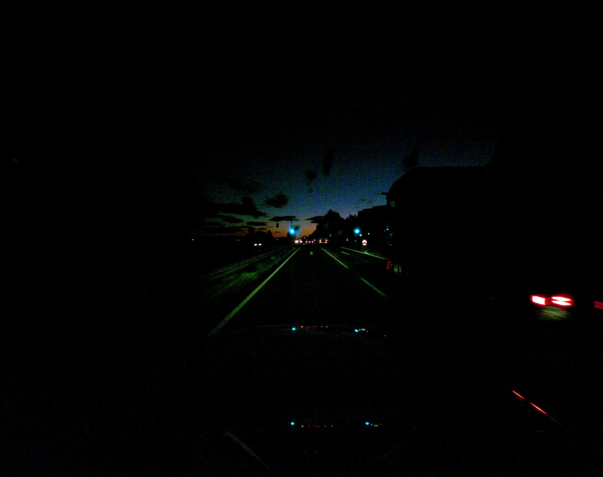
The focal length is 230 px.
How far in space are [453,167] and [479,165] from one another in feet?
2.32

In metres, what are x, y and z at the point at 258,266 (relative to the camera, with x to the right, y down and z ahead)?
(-2.13, 1.31, 10.14)

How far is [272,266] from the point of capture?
1224 cm

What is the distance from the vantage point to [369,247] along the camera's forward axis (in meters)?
31.1

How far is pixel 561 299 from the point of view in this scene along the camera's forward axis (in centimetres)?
257

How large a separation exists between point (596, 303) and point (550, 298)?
355mm

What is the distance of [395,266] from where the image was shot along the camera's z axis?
25.3 feet

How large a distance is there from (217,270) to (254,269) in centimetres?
343

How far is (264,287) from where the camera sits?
712cm

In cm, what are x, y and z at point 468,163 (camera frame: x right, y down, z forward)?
(431, -192, 599)

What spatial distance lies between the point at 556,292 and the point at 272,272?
8895mm

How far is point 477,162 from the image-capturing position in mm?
6008

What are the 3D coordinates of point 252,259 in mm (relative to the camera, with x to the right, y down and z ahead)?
(-2495, 1024, 10568)

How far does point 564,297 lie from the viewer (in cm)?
251

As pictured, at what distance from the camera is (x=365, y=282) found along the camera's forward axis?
7.63 m

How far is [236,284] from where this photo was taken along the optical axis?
21.6ft
